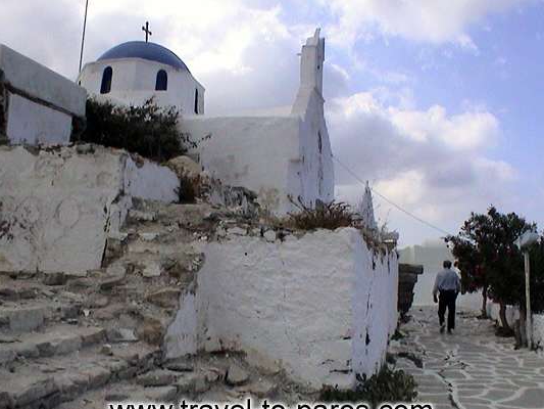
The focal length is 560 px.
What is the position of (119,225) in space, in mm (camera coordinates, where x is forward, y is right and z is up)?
(5433, -1460, -200)

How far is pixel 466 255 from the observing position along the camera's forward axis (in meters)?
10.9

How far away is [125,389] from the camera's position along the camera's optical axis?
362 centimetres

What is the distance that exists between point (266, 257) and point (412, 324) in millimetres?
8695

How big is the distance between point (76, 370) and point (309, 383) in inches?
81.0

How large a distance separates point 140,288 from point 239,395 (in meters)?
1.25

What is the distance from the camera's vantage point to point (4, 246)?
226 inches

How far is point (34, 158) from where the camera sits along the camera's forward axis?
5.81 m

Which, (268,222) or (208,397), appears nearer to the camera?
(208,397)

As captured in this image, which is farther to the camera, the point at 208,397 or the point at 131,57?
the point at 131,57

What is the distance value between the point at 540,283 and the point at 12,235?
8.10 metres

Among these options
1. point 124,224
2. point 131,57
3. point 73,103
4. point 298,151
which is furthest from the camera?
point 131,57

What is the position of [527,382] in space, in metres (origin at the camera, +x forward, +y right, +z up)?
(6.69, 3.01, -2.10)

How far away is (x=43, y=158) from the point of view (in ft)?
18.9

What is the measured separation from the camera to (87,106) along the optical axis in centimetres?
1128

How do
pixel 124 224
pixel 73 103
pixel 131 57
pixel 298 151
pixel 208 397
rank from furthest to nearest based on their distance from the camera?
pixel 131 57
pixel 298 151
pixel 73 103
pixel 124 224
pixel 208 397

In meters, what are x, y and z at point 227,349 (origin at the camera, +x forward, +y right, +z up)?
(5.05, -0.40, -1.29)

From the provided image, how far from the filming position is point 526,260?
30.0ft

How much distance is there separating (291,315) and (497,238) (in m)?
6.96

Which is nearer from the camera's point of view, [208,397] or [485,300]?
[208,397]

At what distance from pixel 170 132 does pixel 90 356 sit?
9528 millimetres

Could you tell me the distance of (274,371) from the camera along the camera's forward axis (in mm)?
4848

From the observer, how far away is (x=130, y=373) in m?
3.85
